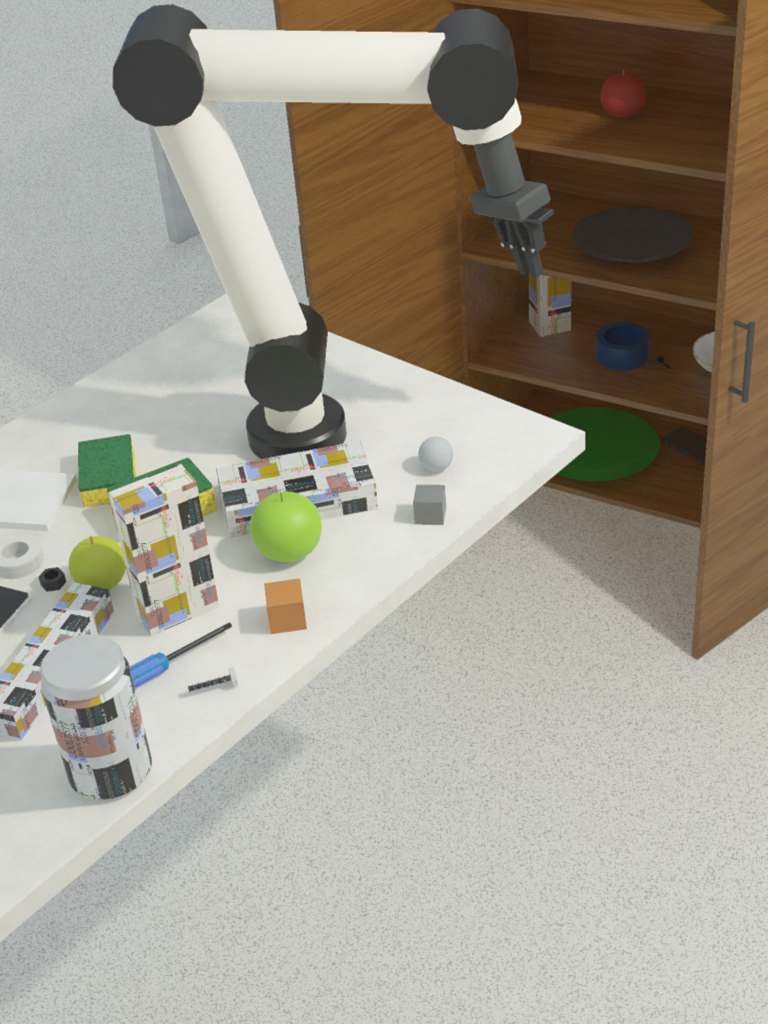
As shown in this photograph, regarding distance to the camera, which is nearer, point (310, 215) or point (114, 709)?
point (114, 709)

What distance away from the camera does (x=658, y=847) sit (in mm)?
2332

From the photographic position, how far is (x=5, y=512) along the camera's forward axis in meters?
1.807

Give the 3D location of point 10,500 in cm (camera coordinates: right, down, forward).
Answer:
(-45.5, -1.4, 182.5)

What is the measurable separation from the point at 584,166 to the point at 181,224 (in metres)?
1.430

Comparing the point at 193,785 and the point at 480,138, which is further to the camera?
the point at 193,785

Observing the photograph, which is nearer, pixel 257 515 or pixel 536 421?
pixel 257 515

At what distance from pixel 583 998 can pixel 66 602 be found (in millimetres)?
1001

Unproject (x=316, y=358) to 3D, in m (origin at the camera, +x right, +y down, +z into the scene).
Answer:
(-0.080, -0.181, 1.772)

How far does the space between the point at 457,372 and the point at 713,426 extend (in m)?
0.763

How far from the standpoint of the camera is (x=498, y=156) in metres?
1.647

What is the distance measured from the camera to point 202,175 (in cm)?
164.3

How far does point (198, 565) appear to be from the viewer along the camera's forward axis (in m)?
1.609

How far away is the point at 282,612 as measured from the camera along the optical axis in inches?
62.89

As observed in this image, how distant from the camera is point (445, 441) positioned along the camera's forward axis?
1.807 m

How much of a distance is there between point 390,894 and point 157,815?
42.3 centimetres

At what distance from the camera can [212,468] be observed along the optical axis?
6.118 ft
